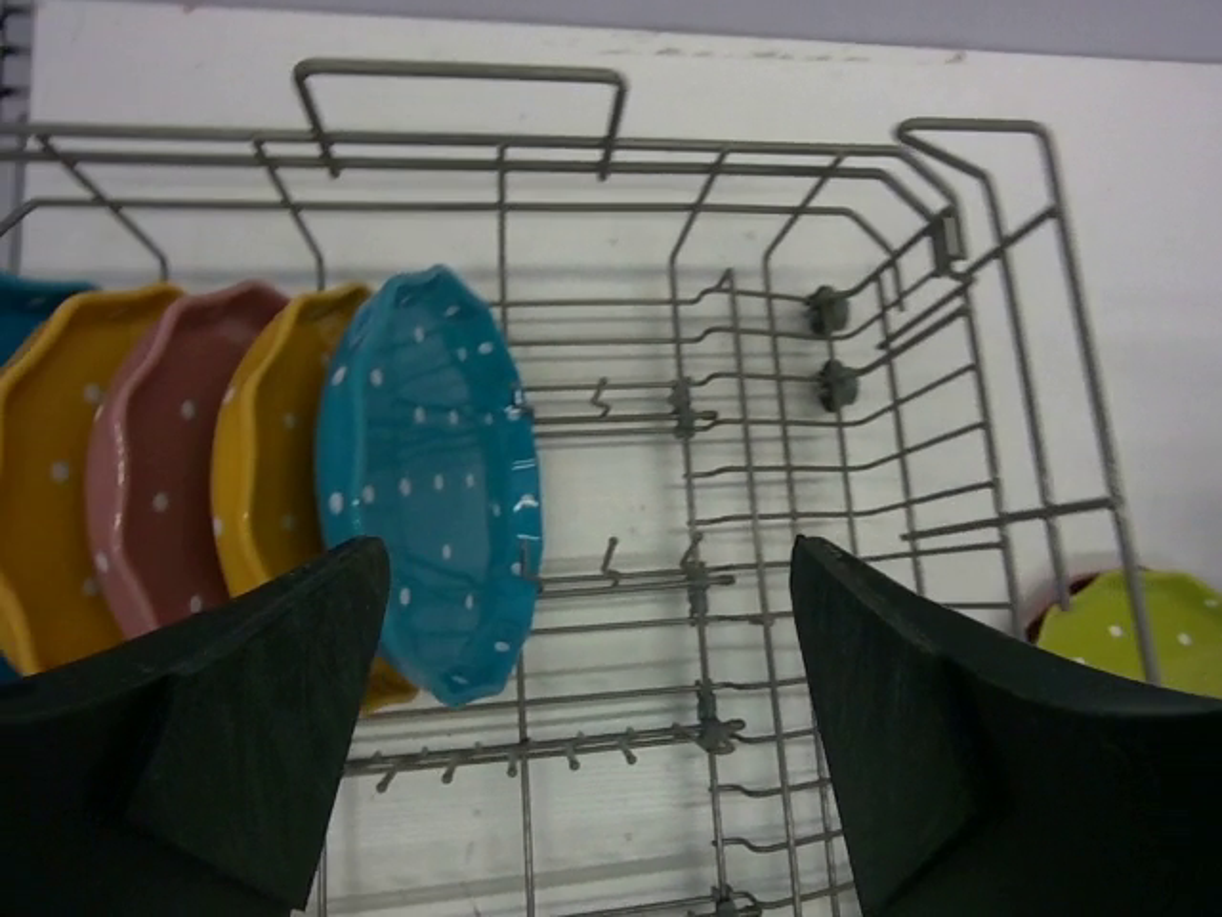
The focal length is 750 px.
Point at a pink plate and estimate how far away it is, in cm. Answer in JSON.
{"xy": [149, 444], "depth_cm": 26.8}
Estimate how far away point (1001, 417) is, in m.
0.525
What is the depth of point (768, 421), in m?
0.465
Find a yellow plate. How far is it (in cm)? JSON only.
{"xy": [58, 621], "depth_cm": 25.7}
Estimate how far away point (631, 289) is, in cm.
49.6
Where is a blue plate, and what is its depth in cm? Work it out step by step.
Pixel: (426, 463)
Endpoints: (399, 275), (458, 703)
Size in pixels = sqrt((458 - 399)^2 + (703 - 275)^2) = 432 px
True size ≈ 17.0 cm
Depth = focal length * true size / size in pixels = 750 * 17.0 / 432 = 29.5 cm
